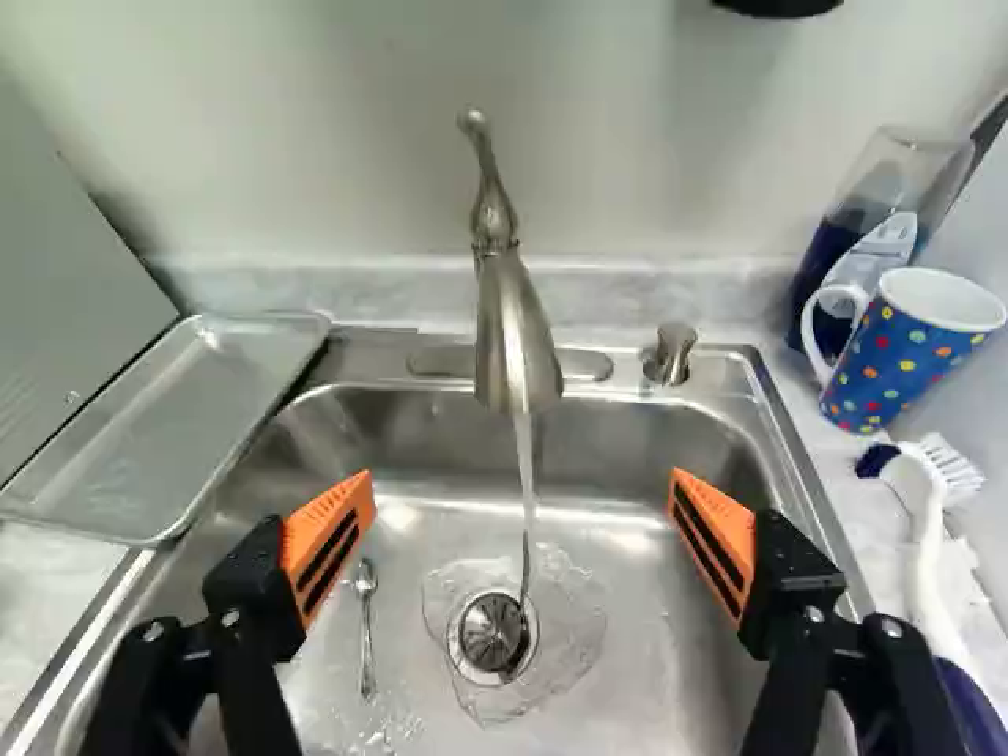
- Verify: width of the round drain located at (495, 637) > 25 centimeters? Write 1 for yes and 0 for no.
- 0
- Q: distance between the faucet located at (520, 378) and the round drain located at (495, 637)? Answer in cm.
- ~41.3 centimeters
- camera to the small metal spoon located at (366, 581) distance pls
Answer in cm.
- ~51.0 centimeters
